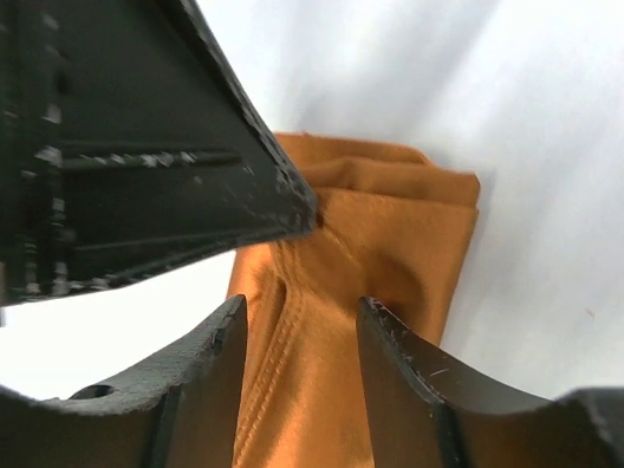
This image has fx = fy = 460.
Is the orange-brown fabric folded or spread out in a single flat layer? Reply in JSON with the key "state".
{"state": "folded"}

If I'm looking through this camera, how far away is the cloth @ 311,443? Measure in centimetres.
15.9

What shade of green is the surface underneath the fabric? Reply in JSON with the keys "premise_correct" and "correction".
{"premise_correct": false, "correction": "The surface is white, not green."}

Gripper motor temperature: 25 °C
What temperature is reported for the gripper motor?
The gripper motor temperature is 25 °C.

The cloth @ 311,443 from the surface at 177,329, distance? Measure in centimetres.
8.8

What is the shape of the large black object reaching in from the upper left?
Tapered with a blunt tip

